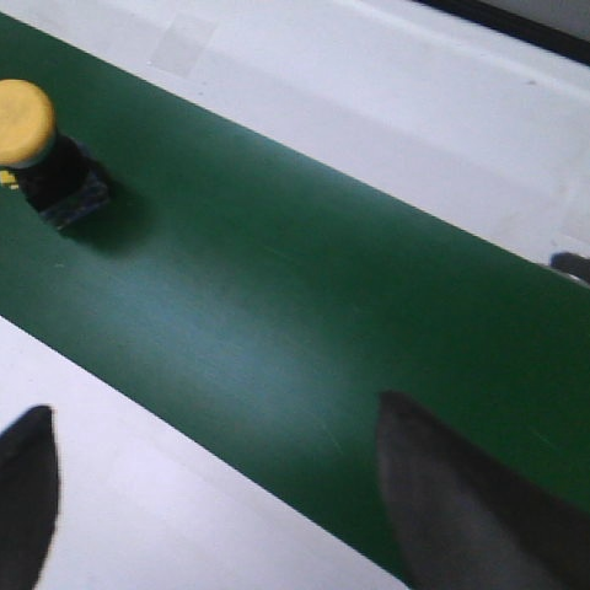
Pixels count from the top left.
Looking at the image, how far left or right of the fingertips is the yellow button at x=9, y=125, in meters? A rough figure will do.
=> Approximately 0.08 m left.
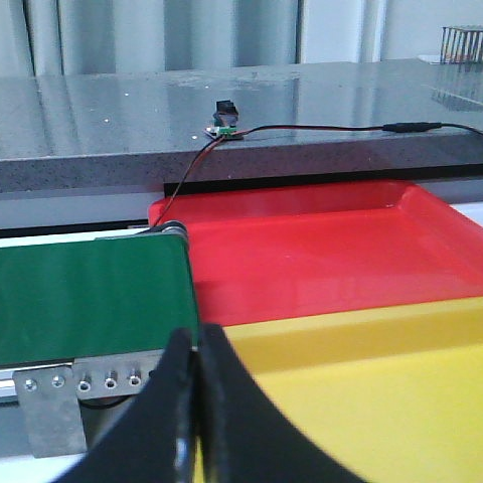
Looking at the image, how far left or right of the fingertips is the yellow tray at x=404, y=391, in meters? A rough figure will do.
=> Approximately 0.14 m right.
